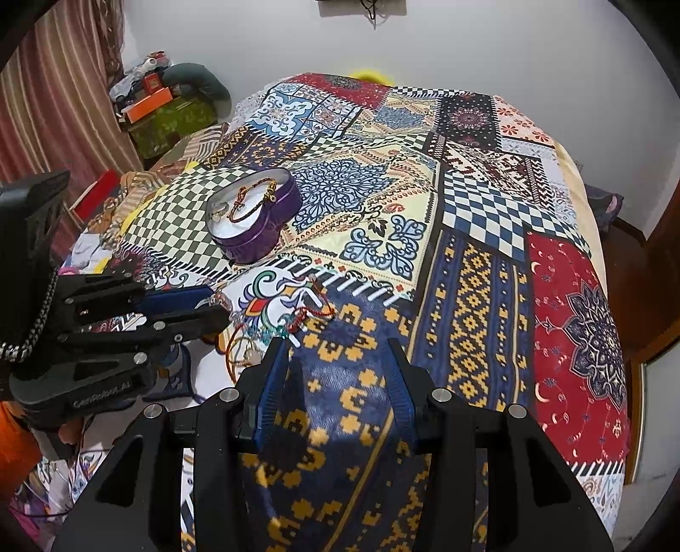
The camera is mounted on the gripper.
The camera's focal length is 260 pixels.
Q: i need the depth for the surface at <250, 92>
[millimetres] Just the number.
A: 1255
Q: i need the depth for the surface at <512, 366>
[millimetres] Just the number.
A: 127
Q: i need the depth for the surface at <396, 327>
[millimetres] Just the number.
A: 151
